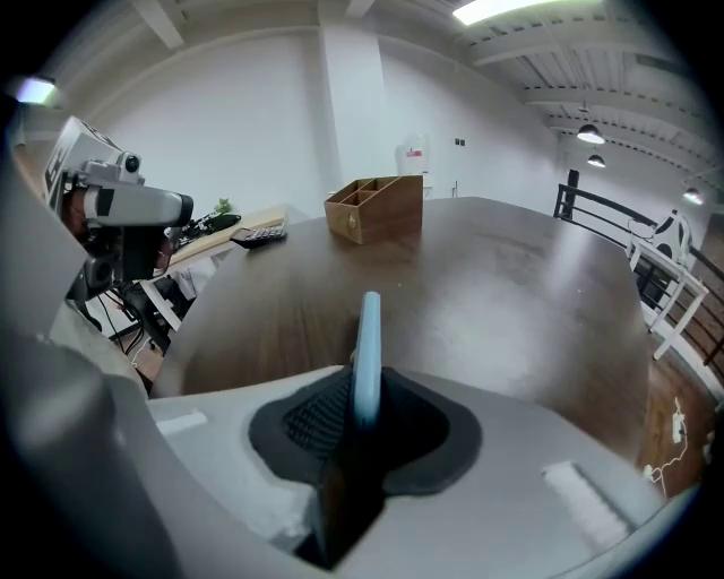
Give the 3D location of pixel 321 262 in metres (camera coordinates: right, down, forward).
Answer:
(-0.069, -0.036, 0.266)

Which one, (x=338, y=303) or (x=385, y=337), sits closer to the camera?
(x=385, y=337)

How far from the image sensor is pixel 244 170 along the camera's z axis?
120.0 centimetres

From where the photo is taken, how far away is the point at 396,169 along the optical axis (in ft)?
5.701

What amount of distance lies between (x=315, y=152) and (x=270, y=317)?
1.829 metres

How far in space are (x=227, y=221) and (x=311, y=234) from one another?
92.1 cm

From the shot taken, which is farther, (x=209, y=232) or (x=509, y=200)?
(x=509, y=200)

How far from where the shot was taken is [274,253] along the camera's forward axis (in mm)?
329

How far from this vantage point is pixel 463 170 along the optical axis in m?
2.037

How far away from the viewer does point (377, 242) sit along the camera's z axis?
1.015ft

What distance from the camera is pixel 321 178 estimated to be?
5.024 feet

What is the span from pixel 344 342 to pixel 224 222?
1225 millimetres

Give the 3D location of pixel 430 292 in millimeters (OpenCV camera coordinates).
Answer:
(71, 8, 179)

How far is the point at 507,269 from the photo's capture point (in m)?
0.197

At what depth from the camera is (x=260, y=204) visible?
142.0 centimetres

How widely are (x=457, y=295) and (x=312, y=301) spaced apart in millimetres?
158

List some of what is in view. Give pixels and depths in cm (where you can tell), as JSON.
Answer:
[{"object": "tabletop", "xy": [508, 282], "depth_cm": 17.5}, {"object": "light blue knife", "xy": [369, 335]}]

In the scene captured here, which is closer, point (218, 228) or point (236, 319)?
point (236, 319)
